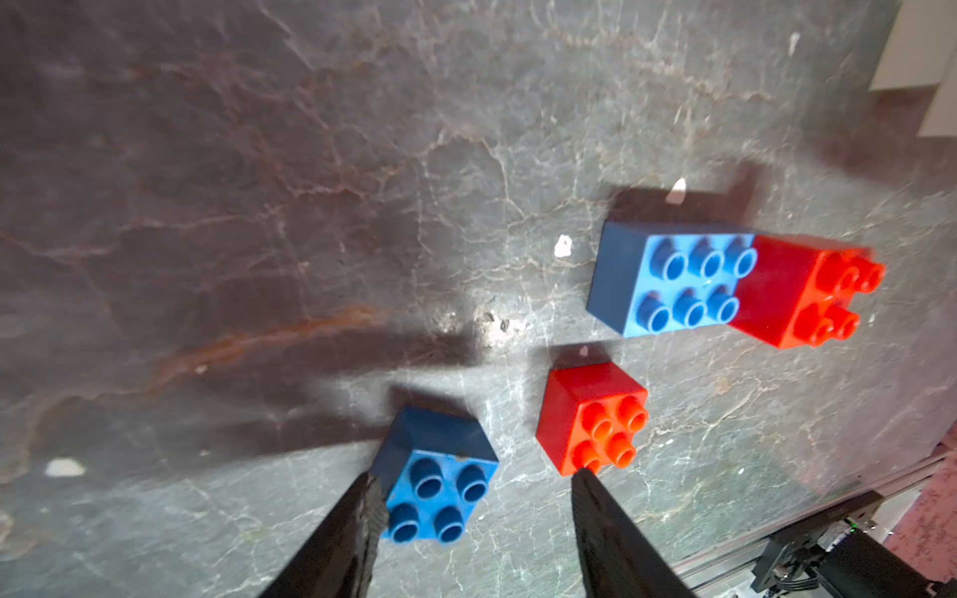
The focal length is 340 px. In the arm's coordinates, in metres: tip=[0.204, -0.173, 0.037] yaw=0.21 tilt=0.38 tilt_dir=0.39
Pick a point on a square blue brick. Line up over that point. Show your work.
Square blue brick: pixel (435, 497)
Where the gripper would land: (466, 464)
Offset right in the picture ≈ -0.011 m
Offset up in the picture ≈ -0.004 m
Picture right, in the arm's axes = (cos(yaw), sin(yaw)) = (cos(0.21), sin(0.21)) = (0.978, 0.208)
Picture up, in the arm's axes = (-sin(yaw), cos(yaw)) = (-0.208, 0.978)
Move = offset right * picture right + offset up * picture up = -0.011 * (0.978, 0.208) + (-0.004) * (-0.208, 0.978) = (-0.010, -0.006) m
Goal = tip + move = (0.204, -0.173) + (-0.010, -0.006) = (0.194, -0.179) m
Length of the move = sqrt((-0.010)^2 + (-0.006)^2) = 0.012 m
Lined up already (within 0.02 m)? 0.012 < 0.02, so yes
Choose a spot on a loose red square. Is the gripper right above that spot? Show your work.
Loose red square: pixel (593, 420)
Where the gripper would land: (466, 464)
Offset right in the picture ≈ 0.045 m
Offset up in the picture ≈ 0.003 m
Picture right, in the arm's axes = (cos(yaw), sin(yaw)) = (cos(0.21), sin(0.21)) = (0.978, 0.208)
Picture up, in the arm's axes = (-sin(yaw), cos(yaw)) = (-0.208, 0.978)
Move = offset right * picture right + offset up * picture up = 0.045 * (0.978, 0.208) + 0.003 * (-0.208, 0.978) = (0.043, 0.012) m
Goal = tip + move = (0.204, -0.173) + (0.043, 0.012) = (0.247, -0.161) m
Length of the move = sqrt(0.043^2 + 0.012^2) = 0.045 m
Lined up (within 0.02 m)? 0.045 >= 0.02, so no
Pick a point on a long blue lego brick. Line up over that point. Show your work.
Long blue lego brick: pixel (667, 282)
Where the gripper would land: (466, 464)
Offset right in the picture ≈ 0.067 m
Offset up in the picture ≈ 0.046 m
Picture right, in the arm's axes = (cos(yaw), sin(yaw)) = (cos(0.21), sin(0.21)) = (0.978, 0.208)
Picture up, in the arm's axes = (-sin(yaw), cos(yaw)) = (-0.208, 0.978)
Move = offset right * picture right + offset up * picture up = 0.067 * (0.978, 0.208) + 0.046 * (-0.208, 0.978) = (0.056, 0.059) m
Goal = tip + move = (0.204, -0.173) + (0.056, 0.059) = (0.260, -0.114) m
Length of the move = sqrt(0.056^2 + 0.059^2) = 0.081 m
Lined up already (within 0.02 m)? 0.081 >= 0.02, so no
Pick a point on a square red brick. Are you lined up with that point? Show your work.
Square red brick: pixel (813, 289)
Where the gripper would land: (466, 464)
Offset right in the picture ≈ 0.107 m
Offset up in the picture ≈ 0.045 m
Picture right, in the arm's axes = (cos(yaw), sin(yaw)) = (cos(0.21), sin(0.21)) = (0.978, 0.208)
Picture up, in the arm's axes = (-sin(yaw), cos(yaw)) = (-0.208, 0.978)
Move = offset right * picture right + offset up * picture up = 0.107 * (0.978, 0.208) + 0.045 * (-0.208, 0.978) = (0.095, 0.066) m
Goal = tip + move = (0.204, -0.173) + (0.095, 0.066) = (0.299, -0.107) m
Length of the move = sqrt(0.095^2 + 0.066^2) = 0.116 m
Lined up (within 0.02 m)? 0.116 >= 0.02, so no
